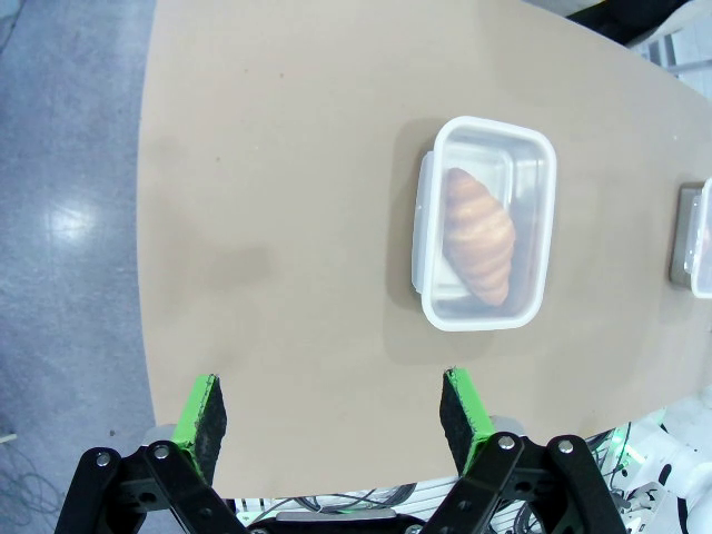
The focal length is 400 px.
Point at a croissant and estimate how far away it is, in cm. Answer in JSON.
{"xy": [481, 235], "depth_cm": 41.5}
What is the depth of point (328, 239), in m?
0.39
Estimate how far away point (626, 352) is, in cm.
51.5
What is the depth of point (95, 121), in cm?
106.9
